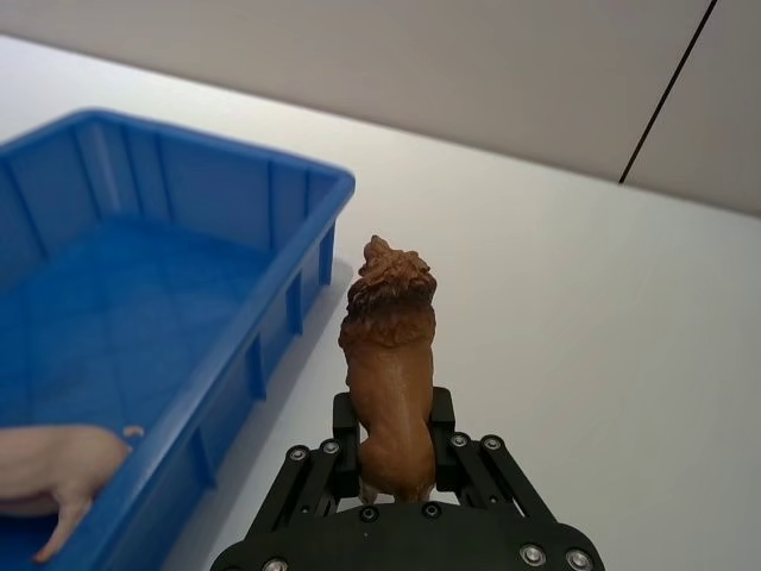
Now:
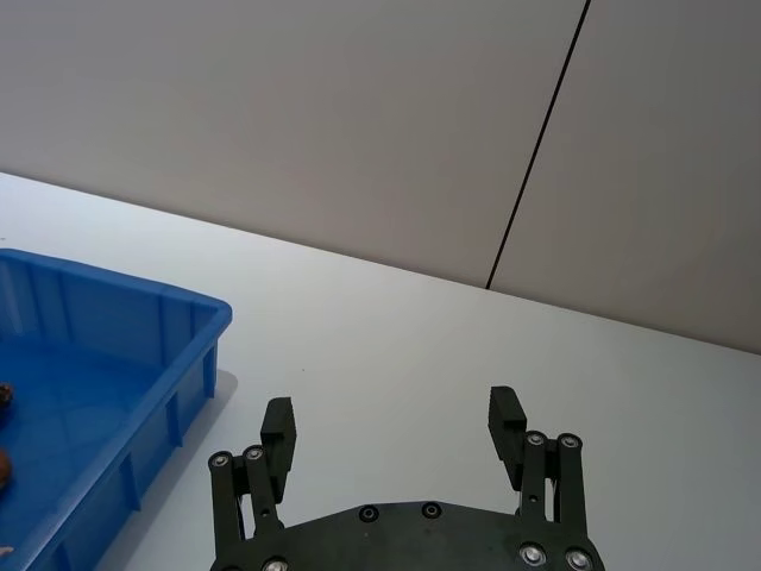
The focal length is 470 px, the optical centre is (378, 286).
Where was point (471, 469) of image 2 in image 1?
[636, 382]
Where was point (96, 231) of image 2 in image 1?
[185, 113]
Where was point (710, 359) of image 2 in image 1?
out of view
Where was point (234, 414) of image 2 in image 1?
hidden
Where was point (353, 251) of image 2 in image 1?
[464, 140]
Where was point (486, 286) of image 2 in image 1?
[621, 179]
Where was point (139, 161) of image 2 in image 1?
[225, 35]
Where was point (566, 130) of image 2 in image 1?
out of view
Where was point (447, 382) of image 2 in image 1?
[592, 284]
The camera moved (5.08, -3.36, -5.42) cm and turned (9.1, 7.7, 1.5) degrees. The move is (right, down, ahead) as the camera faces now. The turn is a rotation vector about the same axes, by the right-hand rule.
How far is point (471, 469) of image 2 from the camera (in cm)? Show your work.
Match in image 1: (636, 382)
Lens distortion: small
With the camera's turn undone = (636, 382) rotated by (-9.1, -7.7, -1.5) degrees = (571, 448)
Shift in x = 571 − 471 = 100 px
Pixels from centre = 571 − 378 = 193 px
Depth = (focal length × move right − pixels from centre × move ahead) / shift = (470 × 5.08 − 193 × (-5.42)) / 100 = (2387.6 − (-1046.06)) / 100 = 3433.66 / 100 = 34.3 cm
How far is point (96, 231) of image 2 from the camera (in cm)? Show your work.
Match in image 1: (185, 113)
Lens distortion: small
With the camera's turn undone = (185, 113) rotated by (-9.1, -7.7, -1.5) degrees = (113, 191)
Shift in y = 191 − 231 = -40 px
Pixels from centre = 191 − 286 = -95 px
Depth = (focal length × move down − pixels from centre × move ahead) / shift = (470 × (-3.36) − (-95) × (-5.42)) / (-40) = (-1579.2 − 514.9) / (-40) = -2094.1 / (-40) = 52.4 cm
